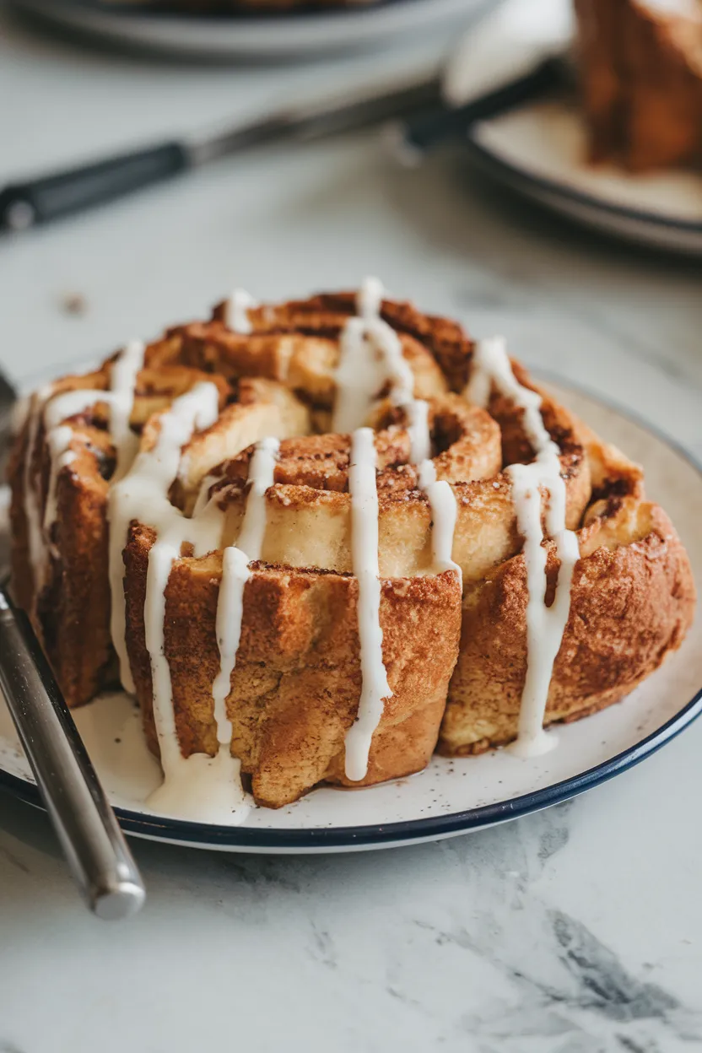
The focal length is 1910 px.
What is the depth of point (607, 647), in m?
0.382
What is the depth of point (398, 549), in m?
0.372
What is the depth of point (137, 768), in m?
0.376
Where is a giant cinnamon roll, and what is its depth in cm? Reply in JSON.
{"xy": [332, 548], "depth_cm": 37.0}
